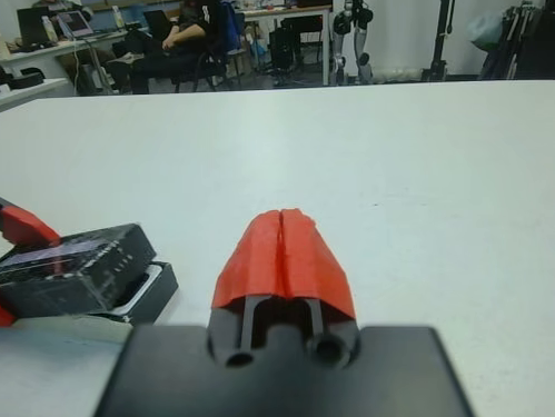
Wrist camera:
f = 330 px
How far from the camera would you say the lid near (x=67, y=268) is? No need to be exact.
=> 17 centimeters
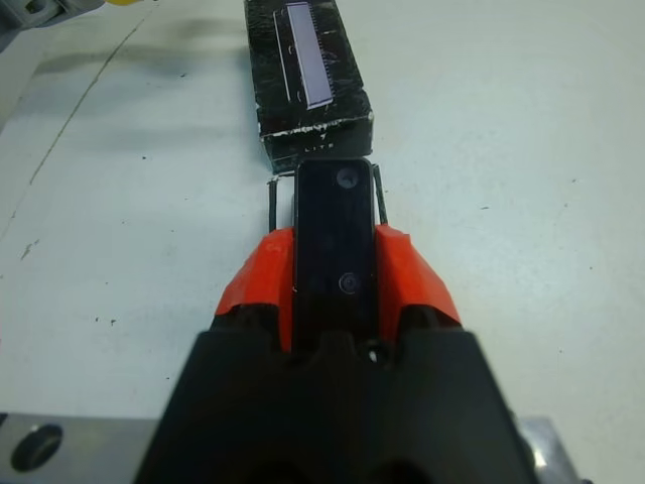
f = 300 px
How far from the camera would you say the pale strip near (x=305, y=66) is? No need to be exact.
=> 16 centimeters
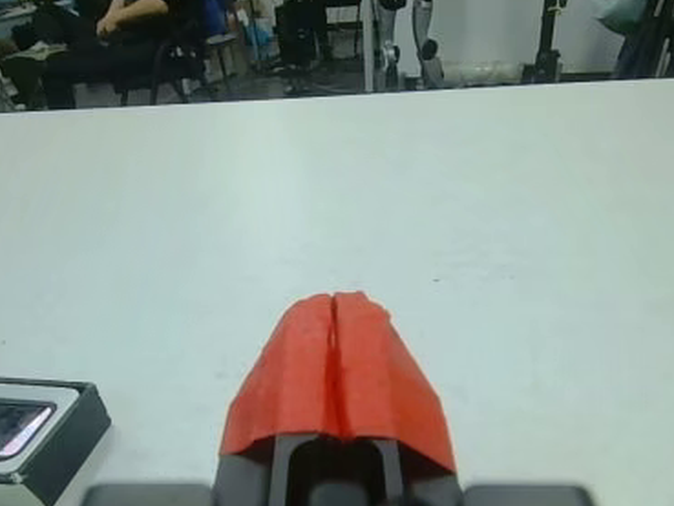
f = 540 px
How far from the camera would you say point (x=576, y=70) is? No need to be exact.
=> 297 centimeters
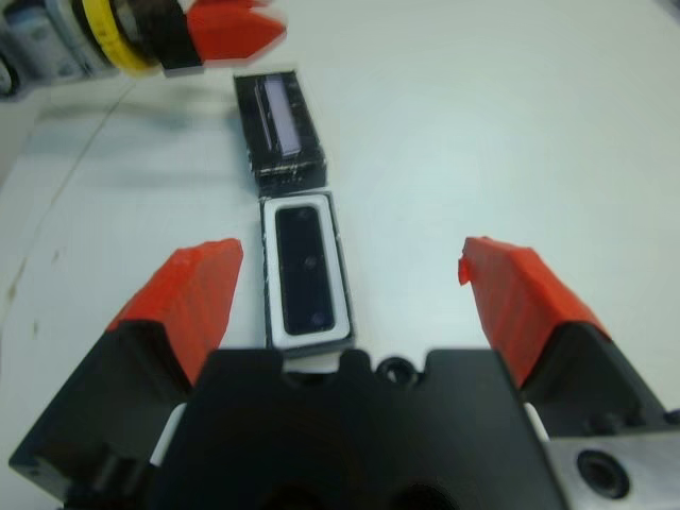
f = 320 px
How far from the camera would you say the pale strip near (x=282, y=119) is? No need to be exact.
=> 25 centimeters
